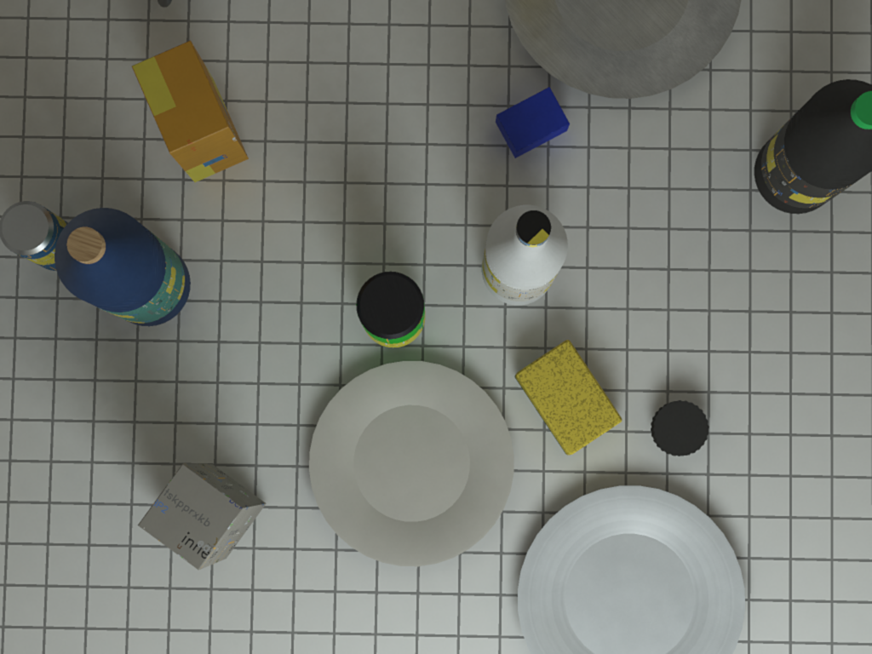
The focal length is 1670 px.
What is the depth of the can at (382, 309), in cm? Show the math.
Physical size ~ 6.5 cm
Edges: (357, 309), (424, 309)
Size in the image = 424 - 357 = 67 px
Distance = focal length * physical size / size in the image = 1670 * 6.5 / 67 = 162.0 cm
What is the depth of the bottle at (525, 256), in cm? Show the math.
Physical size ~ 7.3 cm
Edges: (487, 237), (558, 272)
Size in the image = sqrt((558 - 487)**2 + (272 - 237)**2) = 79 px
Distance = focal length * physical size / size in the image = 1670 * 7.3 / 79 = 154.3 cm
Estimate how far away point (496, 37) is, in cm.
175.5
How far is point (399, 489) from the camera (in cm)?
171.1
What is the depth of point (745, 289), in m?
1.732
